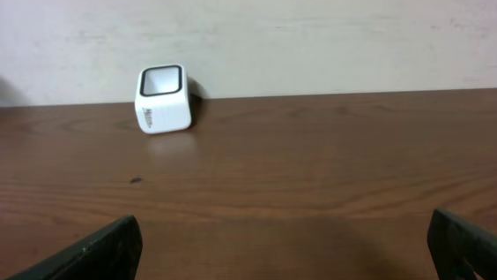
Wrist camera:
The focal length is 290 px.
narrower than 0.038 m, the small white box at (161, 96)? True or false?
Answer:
false
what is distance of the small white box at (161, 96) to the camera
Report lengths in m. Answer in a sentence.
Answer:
From the lens, the small white box at (161, 96) is about 0.471 m away.
